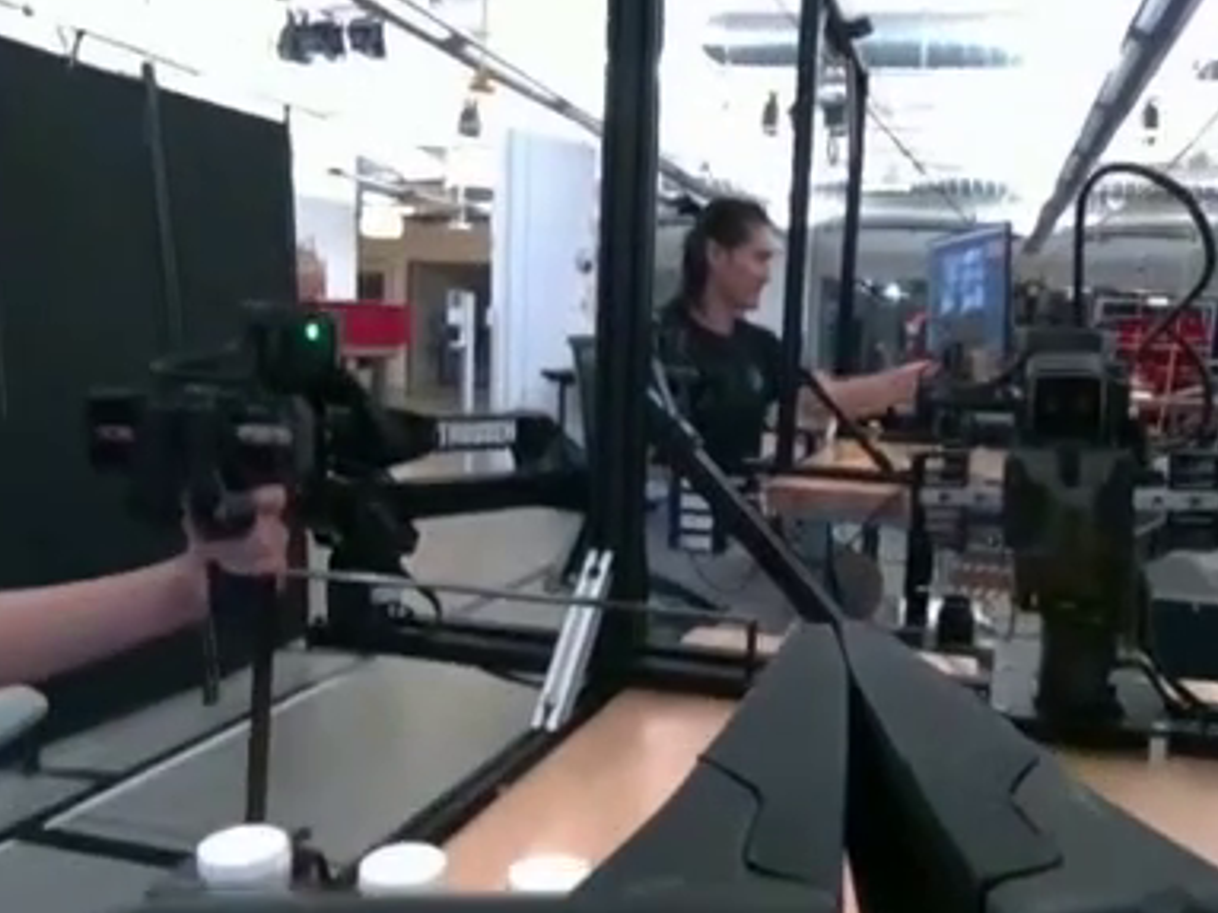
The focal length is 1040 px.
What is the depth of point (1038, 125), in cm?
492.7
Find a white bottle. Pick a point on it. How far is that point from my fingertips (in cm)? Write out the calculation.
Where the fingertips would meet: pixel (857, 674), depth ≈ 10.9 cm
White bottle: pixel (246, 850), depth ≈ 33.9 cm
Ahead = object depth - fingertip depth = 33.9 - 10.9 = 23.0 cm
Right of the fingertips ≈ -17.9 cm
Down from the fingertips ≈ 9.8 cm
Distance = √(ahead² + right² + down²) = √(23.0² + (-17.9)² + 9.8²) = 30.7 cm
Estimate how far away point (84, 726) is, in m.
3.192
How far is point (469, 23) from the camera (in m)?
4.747
